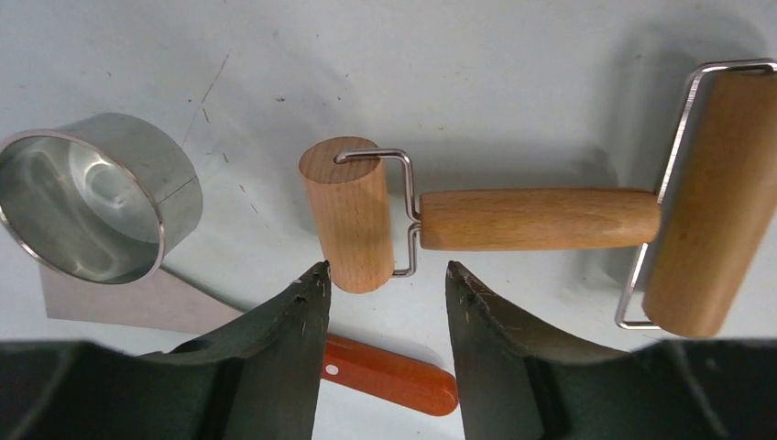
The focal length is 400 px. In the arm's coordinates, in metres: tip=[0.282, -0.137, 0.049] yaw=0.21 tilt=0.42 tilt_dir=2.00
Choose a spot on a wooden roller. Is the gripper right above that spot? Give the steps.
Wooden roller: pixel (727, 196)
Going straight down, the gripper lands at: (389, 257)
Gap right in the picture ≈ 0.121 m
Gap up in the picture ≈ 0.028 m
Picture right, in the arm's axes = (cos(yaw), sin(yaw)) = (cos(0.21), sin(0.21)) = (0.978, 0.208)
Picture up, in the arm's axes = (-sin(yaw), cos(yaw)) = (-0.208, 0.978)
Move = gap right × picture right + gap up × picture up = 0.121 × (0.978, 0.208) + 0.028 × (-0.208, 0.978) = (0.113, 0.053) m
Target = tip + move = (0.282, -0.137) + (0.113, 0.053) = (0.395, -0.084) m
Distance to move = √(0.113² + 0.053²) = 0.125 m
Lined up (within 0.02 m)? 0.125 ≥ 0.02, so no
